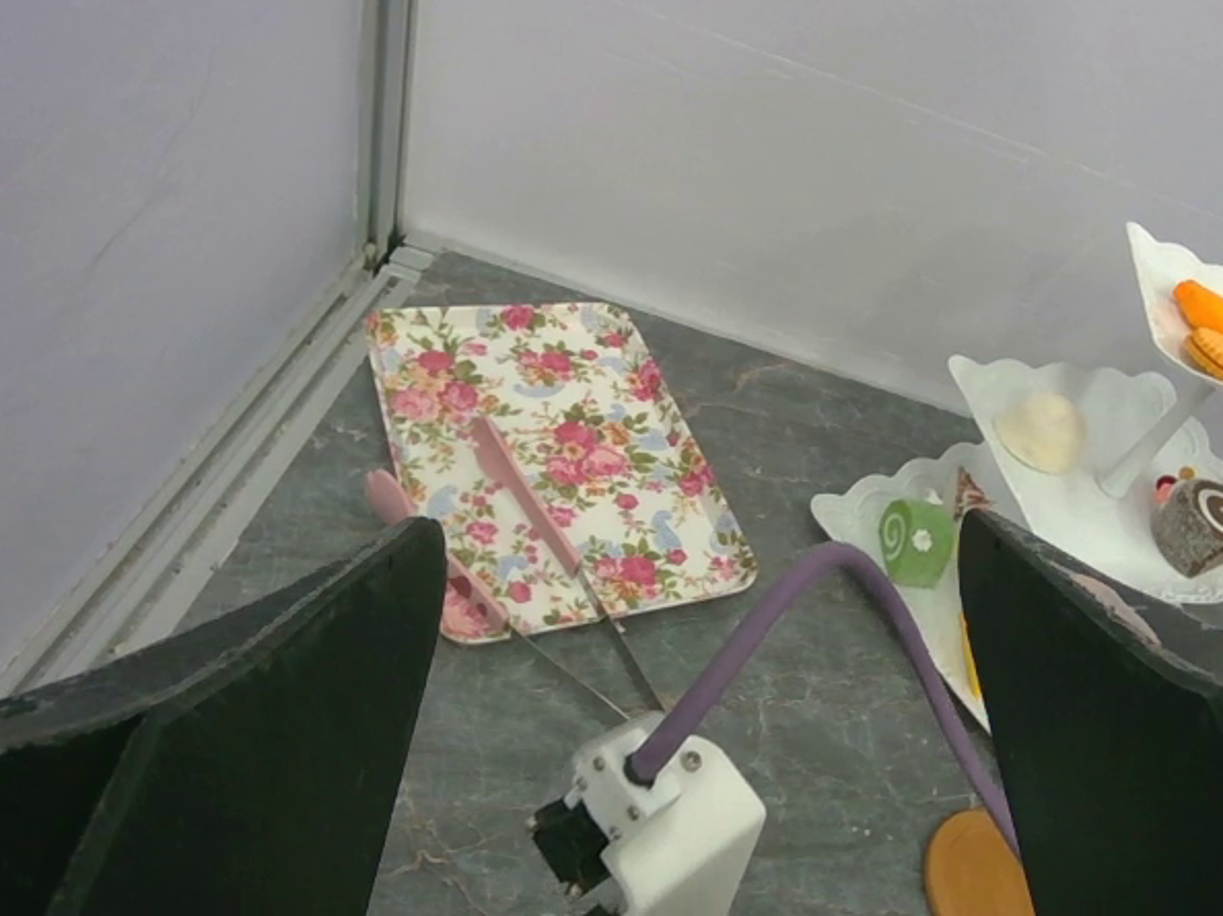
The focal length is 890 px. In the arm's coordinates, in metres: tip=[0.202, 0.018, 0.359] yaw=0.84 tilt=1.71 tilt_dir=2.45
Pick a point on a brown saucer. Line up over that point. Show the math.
Brown saucer: at (966, 863)
Spot straight below the gripper: (576, 821)
Error right in the image: about 0.254 m
Error up in the image: about 0.104 m (as if seen from straight overhead; perspective puts the point's pixel below the landing spot)
Image right, in the arm's axes = (cos(yaw), sin(yaw)) = (cos(0.84), sin(0.84)) = (0.667, 0.745)
Image up, in the arm's axes = (-sin(yaw), cos(yaw)) = (-0.745, 0.667)
Move = error right * image right + error up * image up = 0.254 * (0.667, 0.745) + 0.104 * (-0.745, 0.667) = (0.092, 0.259) m
Target = tip + move = (0.202, 0.018) + (0.092, 0.259) = (0.294, 0.277) m
Distance to move = sqrt(0.092^2 + 0.259^2) = 0.275 m
Lined up before the move (within 0.02 m)? 0.275 >= 0.02, so no
